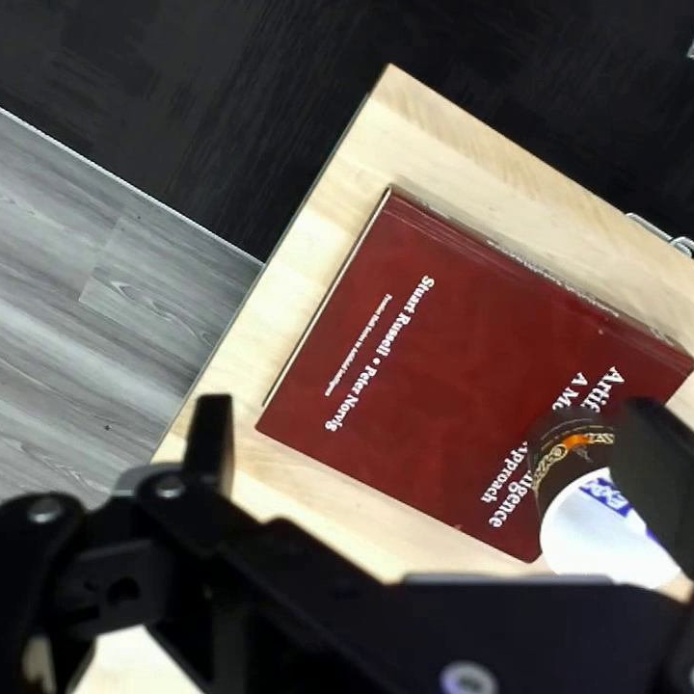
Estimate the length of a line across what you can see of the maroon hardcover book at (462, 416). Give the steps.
Real size ≈ 19.7 cm
Edge pixels: (414, 506), (542, 270)
Size in the image = sqrt((542 - 414)^2 + (506 - 270)^2) = 268 px
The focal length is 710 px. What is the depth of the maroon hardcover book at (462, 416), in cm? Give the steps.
Distance from the camera = focal length * real size / size in the image = 710 * 19.7 / 268 = 52.2 cm
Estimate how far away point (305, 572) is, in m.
0.088
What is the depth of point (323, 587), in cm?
8.5
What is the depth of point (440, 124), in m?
0.471
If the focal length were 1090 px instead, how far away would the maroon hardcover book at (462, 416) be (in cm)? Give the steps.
Distance from the camera = focal length * real size / size in the image = 1090 * 19.7 / 268 = 80.1 cm
